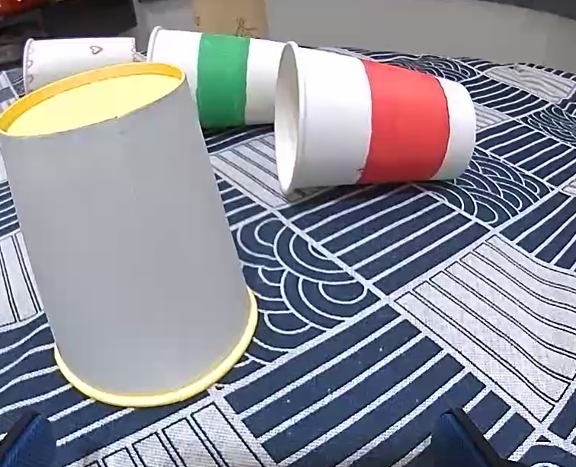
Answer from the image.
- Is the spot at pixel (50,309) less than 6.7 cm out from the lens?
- No
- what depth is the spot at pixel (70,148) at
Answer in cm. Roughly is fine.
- 9 cm
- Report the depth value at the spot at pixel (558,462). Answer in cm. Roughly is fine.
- 11 cm
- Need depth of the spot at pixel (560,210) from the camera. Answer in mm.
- 222 mm
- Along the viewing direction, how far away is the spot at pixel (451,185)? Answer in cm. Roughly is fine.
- 24 cm
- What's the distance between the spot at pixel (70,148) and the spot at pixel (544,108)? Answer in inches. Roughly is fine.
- 15 in
